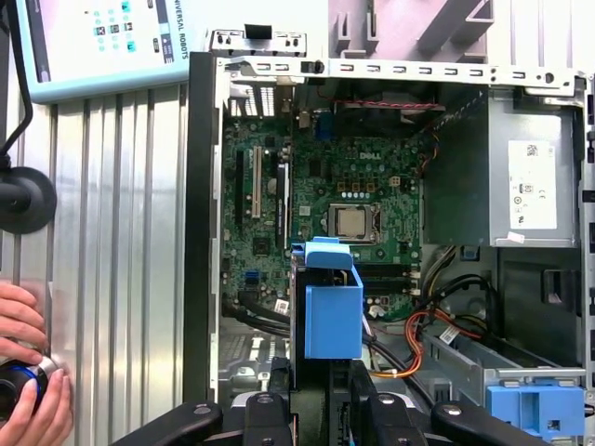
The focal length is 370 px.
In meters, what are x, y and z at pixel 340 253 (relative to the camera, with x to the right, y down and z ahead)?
(0.015, 0.009, 0.124)

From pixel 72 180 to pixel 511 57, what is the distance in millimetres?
598

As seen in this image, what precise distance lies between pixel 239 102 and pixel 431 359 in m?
0.35

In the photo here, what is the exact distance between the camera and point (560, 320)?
0.36 m

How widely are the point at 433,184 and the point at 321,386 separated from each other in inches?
14.32

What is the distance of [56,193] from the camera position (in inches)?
17.88

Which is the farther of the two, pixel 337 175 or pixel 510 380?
pixel 337 175

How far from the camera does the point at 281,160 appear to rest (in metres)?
0.45

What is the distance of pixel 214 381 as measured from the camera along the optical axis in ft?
0.96

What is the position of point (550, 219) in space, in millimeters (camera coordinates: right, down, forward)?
(223, -7, 320)

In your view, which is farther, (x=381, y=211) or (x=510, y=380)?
(x=381, y=211)

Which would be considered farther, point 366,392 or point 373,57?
point 373,57

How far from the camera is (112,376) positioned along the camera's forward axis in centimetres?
45.2

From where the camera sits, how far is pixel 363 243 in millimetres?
449

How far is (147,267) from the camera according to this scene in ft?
1.50

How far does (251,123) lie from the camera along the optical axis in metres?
0.45

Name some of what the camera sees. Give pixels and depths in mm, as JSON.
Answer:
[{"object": "green motherboard", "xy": [350, 194], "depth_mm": 448}, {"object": "teach pendant", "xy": [103, 42], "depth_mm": 438}]

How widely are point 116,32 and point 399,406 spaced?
1.654ft
